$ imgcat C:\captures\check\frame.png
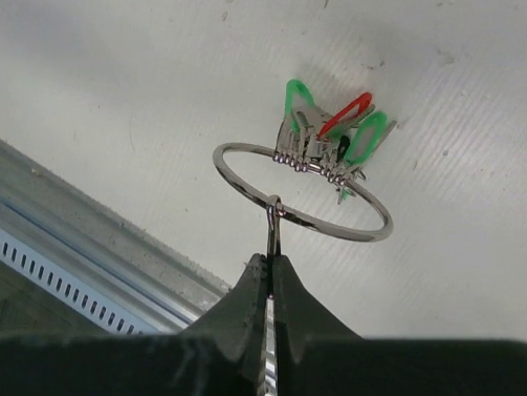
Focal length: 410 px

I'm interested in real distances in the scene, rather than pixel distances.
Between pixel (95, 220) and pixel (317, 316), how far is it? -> It's about 334 millimeters.
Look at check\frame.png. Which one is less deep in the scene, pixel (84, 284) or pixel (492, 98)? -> The closer one is pixel (492, 98).
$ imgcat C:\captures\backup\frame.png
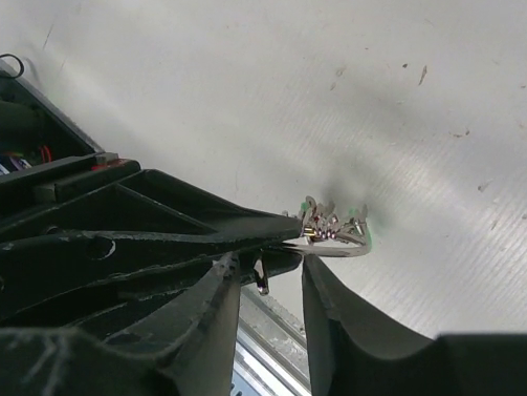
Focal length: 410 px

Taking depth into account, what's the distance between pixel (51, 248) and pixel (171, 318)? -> I'd say 61 millimeters.
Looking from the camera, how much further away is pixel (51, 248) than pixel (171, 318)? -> Approximately 40 millimeters.
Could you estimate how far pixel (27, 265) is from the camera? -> Roughly 121 millimeters from the viewpoint.
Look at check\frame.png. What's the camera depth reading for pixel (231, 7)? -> Approximately 289 millimeters.
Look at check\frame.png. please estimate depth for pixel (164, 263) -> Estimated at 368 millimeters.
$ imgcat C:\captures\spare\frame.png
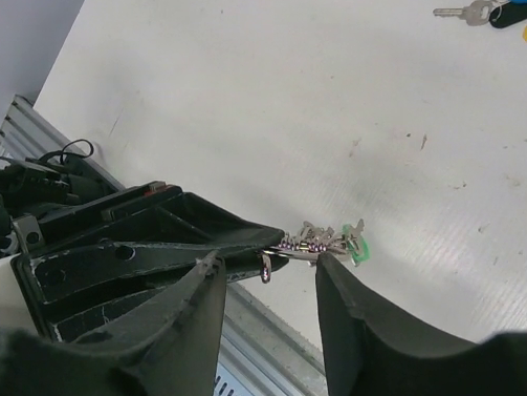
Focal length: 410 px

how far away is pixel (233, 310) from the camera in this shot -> It's 471 millimeters away.
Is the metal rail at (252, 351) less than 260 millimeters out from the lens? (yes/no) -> No.
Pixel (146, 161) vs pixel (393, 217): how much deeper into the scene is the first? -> I'd say 172 millimeters.
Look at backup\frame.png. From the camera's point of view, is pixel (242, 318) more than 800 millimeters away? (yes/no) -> No.
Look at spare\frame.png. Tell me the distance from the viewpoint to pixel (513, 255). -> Its depth is about 342 millimeters.
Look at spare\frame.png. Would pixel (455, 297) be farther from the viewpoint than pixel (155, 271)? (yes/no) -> Yes.
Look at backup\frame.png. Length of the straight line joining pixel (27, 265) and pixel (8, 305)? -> ~12 millimeters
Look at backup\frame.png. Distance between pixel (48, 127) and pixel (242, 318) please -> Just about 326 millimeters.
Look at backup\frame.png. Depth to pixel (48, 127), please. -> 496 millimeters or so.
